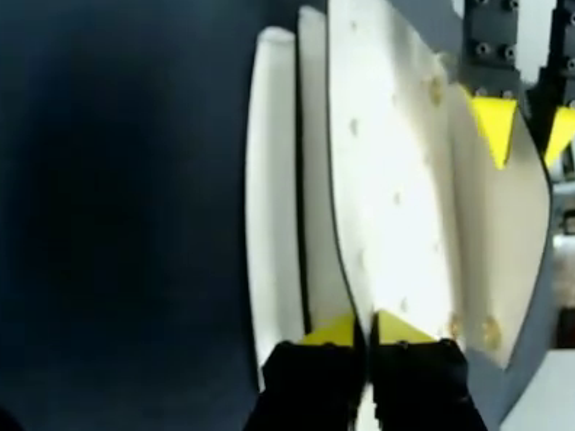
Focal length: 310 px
Checking: how far is point (503, 128) from my camera right now? Answer: 111 mm.
Checking: how far is point (527, 124) from my camera right now? Answer: 113 mm.
Checking: how far is point (567, 5) from my camera right now? Answer: 67 mm.
Checking: how far is point (111, 108) from my camera right now? Answer: 114 mm.
